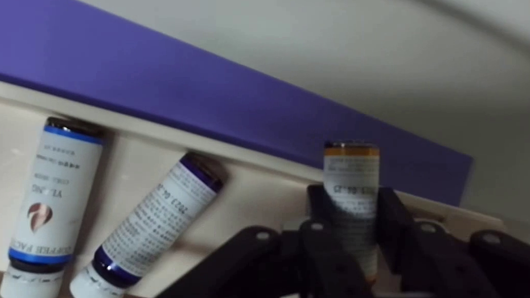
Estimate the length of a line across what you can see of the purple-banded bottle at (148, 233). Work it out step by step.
True size ≈ 2.3 cm
Opposite edges: (128, 215), (166, 250)
Apparent size = sqrt((166 - 128)^2 + (250 - 215)^2) = 52 px
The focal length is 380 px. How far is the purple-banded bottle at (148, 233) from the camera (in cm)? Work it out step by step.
Distance = focal length * true size / apparent size = 380 * 2.3 / 52 = 16.8 cm
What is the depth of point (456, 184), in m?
0.225
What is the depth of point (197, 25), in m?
0.194
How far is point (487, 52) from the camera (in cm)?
22.9
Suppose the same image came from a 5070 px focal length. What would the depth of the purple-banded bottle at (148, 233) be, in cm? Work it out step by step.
Distance = focal length * true size / apparent size = 5070 * 2.3 / 52 = 224.2 cm
